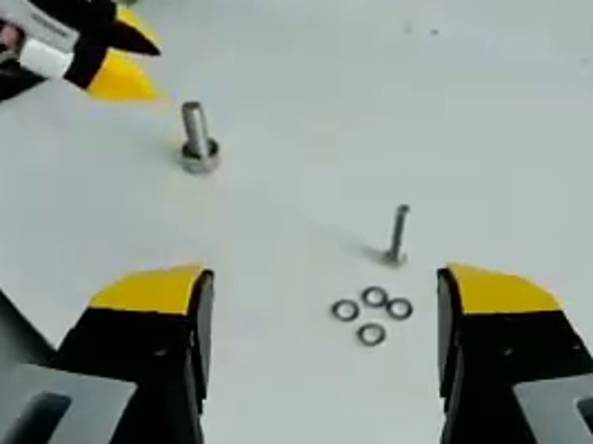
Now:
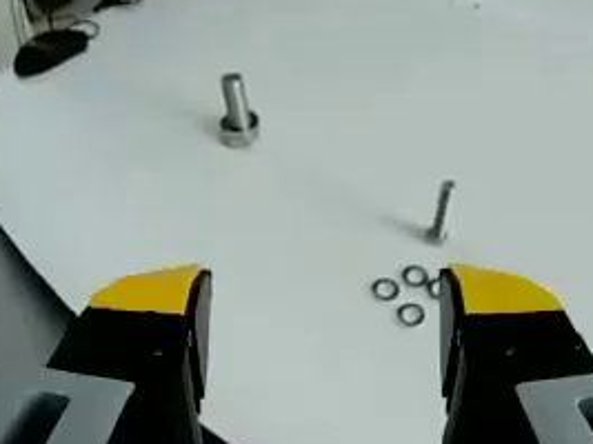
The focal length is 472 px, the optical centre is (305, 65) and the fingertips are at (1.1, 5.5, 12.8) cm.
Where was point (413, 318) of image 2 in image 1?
[374, 337]
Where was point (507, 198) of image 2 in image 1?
[465, 219]
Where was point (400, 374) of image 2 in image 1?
[362, 394]
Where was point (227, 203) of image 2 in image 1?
[190, 228]
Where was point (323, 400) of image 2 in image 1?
[290, 419]
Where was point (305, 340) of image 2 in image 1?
[270, 361]
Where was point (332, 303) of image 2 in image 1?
[296, 324]
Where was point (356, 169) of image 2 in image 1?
[315, 194]
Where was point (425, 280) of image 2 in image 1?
[384, 301]
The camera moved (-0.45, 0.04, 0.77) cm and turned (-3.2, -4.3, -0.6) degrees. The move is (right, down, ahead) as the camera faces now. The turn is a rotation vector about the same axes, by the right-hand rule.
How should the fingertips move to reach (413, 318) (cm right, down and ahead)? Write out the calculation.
Same point in image 1: (374, 337)
Lens distortion: too large to triangulate
Depth: about 26.5 cm
Right of the camera: about 6.9 cm
Down from the camera: about 16.2 cm
From the fingertips = (right, down, depth) - fingertips = (6.9, 16.2, 26.5) - (1.1, 5.5, 12.8) = (5.8, 10.7, 13.7) cm
Between the fingers? no
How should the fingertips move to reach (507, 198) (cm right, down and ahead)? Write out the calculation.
Same point in image 1: (465, 219)
Lens distortion: too large to triangulate
Depth: about 34.0 cm
Right of the camera: about 16.0 cm
Down from the camera: about 10.6 cm
From the fingertips = (right, down, depth) - fingertips = (16.0, 10.6, 34.0) - (1.1, 5.5, 12.8) = (14.9, 5.1, 21.2) cm
Between the fingers? no
